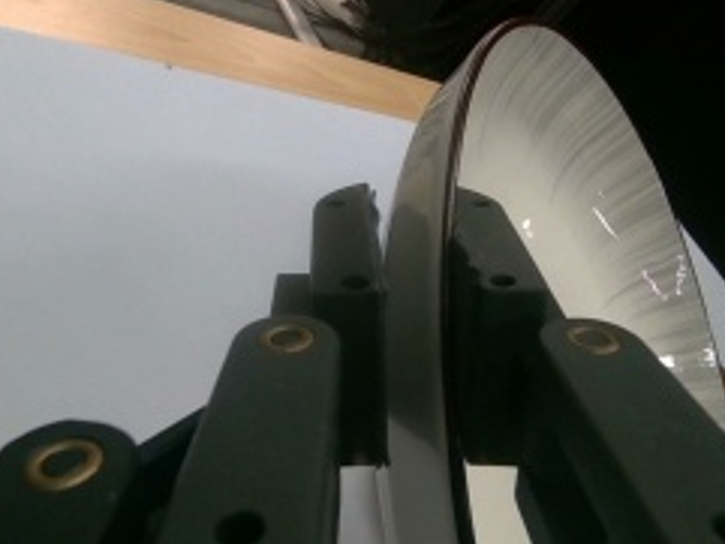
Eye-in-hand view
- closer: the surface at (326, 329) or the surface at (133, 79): The surface at (326, 329).
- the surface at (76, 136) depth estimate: 291 millimetres.
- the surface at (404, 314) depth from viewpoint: 95 millimetres.
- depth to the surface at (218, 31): 458 millimetres.
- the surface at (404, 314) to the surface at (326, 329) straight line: 19 millimetres.
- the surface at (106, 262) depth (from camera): 255 millimetres.
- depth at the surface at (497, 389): 86 millimetres.
